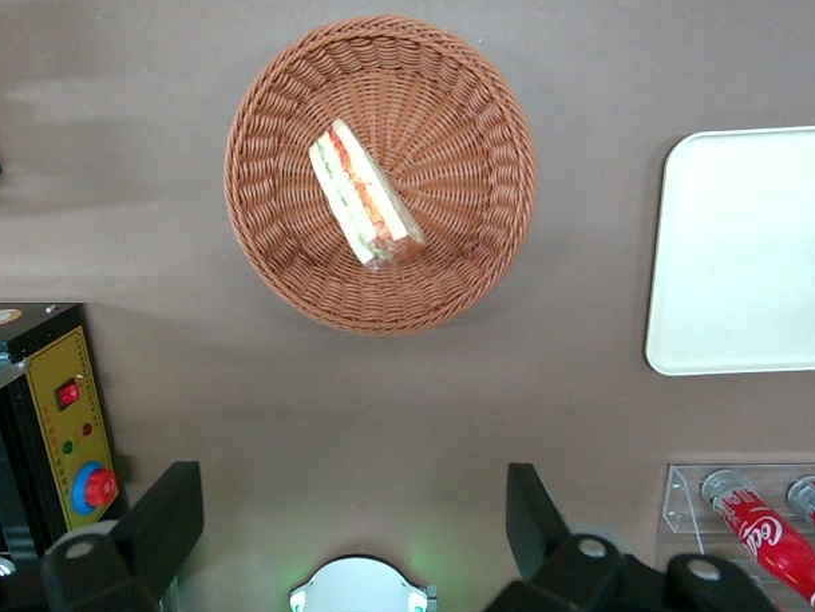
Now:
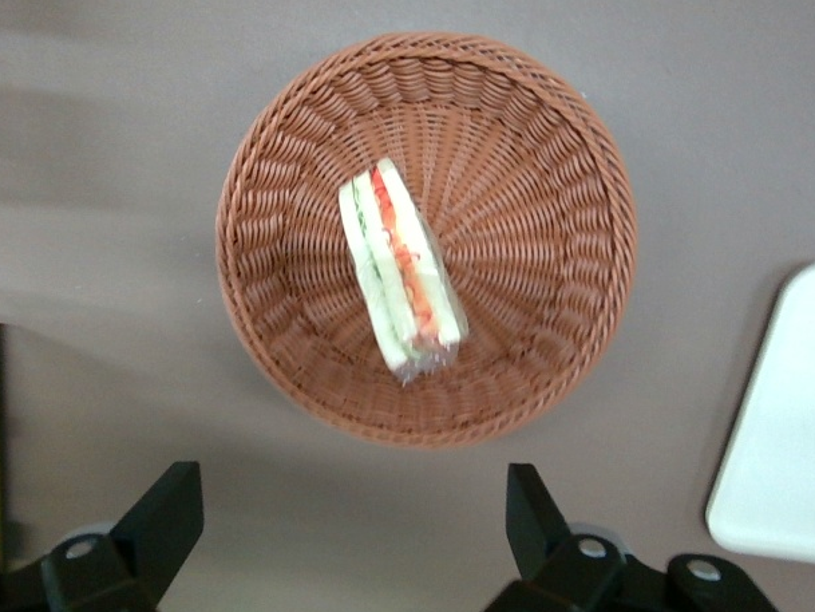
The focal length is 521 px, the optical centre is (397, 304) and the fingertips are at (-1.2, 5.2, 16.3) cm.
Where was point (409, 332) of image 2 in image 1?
[371, 236]
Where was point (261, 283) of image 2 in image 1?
[266, 231]
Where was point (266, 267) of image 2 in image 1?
[268, 218]
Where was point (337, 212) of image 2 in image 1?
[311, 167]
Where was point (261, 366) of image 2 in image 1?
[278, 291]
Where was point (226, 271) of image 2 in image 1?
[239, 225]
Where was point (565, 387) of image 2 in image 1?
[504, 265]
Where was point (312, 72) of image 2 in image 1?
[270, 66]
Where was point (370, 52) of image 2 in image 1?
[308, 43]
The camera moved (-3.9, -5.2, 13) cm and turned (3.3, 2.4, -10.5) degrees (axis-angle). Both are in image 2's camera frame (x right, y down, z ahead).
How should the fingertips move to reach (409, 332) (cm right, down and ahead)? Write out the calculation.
In image 1: (371, 236)
Lens distortion: small
With the camera's turn undone = (371, 236) rotated by (-3.3, -2.4, 10.5) degrees = (359, 260)
Disparity in y = 260 - 332 = -72 px
Pixels from centre = 260 - 304 = -44 px
Depth = (focal length × move down - pixels from centre × move ahead) / disparity = (521 × (-5.2) - (-44) × 13) / (-72) = (-2709.2 - (-572)) / (-72) = -2137.2 / (-72) = 29.7 cm
Right of the camera = (x - centre x) × depth / focal length = (409 - 397) × 29.7 / 521 = 0.7 cm
Down from the camera = (y - centre y) × depth / focal length = (332 - 304) × 29.7 / 521 = 1.6 cm
From the fingertips = (right, down, depth) - fingertips = (0.7, 1.6, 29.7) - (-1.2, 5.2, 16.3) = (1.9, -3.6, 13.4) cm
Would closing now pinch that exact spot? no
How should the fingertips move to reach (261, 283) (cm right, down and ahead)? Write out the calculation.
In image 1: (266, 231)
Lens distortion: small
With the camera's turn undone = (266, 231) rotated by (-3.3, -2.4, 10.5) degrees = (257, 236)
Disparity in y = 236 - 283 = -47 px
Pixels from centre = 236 - 304 = -68 px
Depth = (focal length × move down - pixels from centre × move ahead) / disparity = (521 × (-5.2) - (-68) × 13) / (-47) = (-2709.2 - (-884)) / (-47) = -1825.2 / (-47) = 38.8 cm
Right of the camera = (x - centre x) × depth / focal length = (261 - 397) × 38.8 / 521 = -10.1 cm
Down from the camera = (y - centre y) × depth / focal length = (283 - 304) × 38.8 / 521 = -1.6 cm
From the fingertips = (right, down, depth) - fingertips = (-10.1, -1.6, 38.8) - (-1.2, 5.2, 16.3) = (-8.9, -6.8, 22.5) cm
Would closing now pinch that exact spot? no
